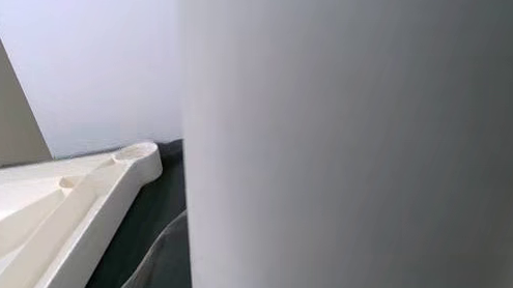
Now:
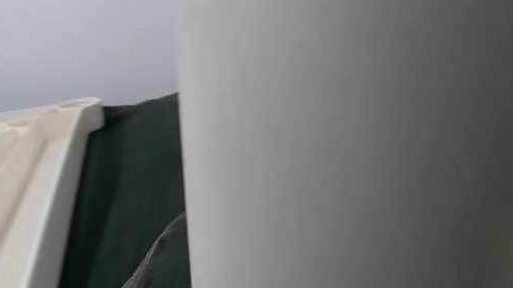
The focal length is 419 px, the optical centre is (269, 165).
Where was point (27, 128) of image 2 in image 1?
[75, 186]
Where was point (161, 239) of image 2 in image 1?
on the gripper
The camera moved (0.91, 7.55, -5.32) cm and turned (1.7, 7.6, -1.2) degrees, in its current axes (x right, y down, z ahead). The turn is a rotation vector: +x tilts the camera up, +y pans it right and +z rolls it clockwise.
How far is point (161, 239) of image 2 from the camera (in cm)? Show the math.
Same point in image 1: it moves with the camera, so can't triangulate
Depth ≈ 7.3 cm
